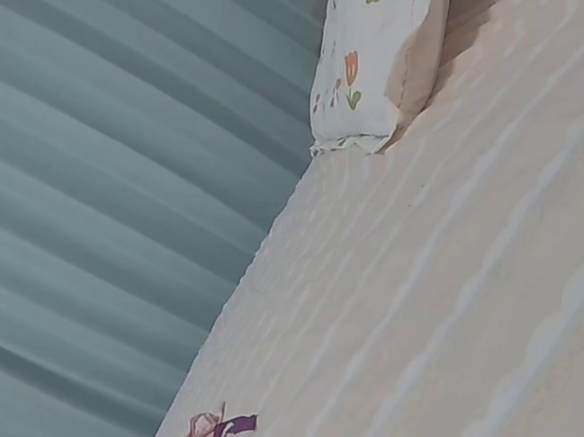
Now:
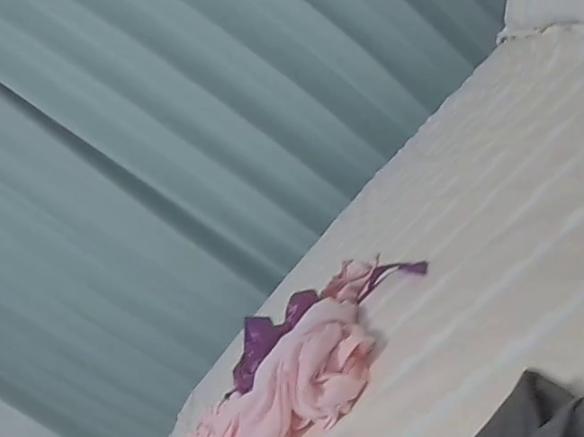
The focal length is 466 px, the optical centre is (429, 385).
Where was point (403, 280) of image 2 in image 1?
[240, 436]
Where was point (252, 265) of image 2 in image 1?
[134, 415]
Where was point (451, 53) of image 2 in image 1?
[279, 171]
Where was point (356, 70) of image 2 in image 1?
[191, 206]
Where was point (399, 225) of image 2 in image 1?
[237, 370]
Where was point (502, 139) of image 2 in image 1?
[308, 273]
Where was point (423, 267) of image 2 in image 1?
[253, 421]
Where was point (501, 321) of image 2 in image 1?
out of view
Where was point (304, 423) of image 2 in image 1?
out of view
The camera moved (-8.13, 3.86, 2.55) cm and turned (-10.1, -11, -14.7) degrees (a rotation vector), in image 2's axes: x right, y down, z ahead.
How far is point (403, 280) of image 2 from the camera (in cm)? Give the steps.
Same point in image 1: (240, 436)
Lens distortion: too large to triangulate
Estimated depth: about 50.7 cm
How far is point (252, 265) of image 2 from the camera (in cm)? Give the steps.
Same point in image 1: (134, 415)
Lens distortion: too large to triangulate
Estimated depth: about 171.4 cm
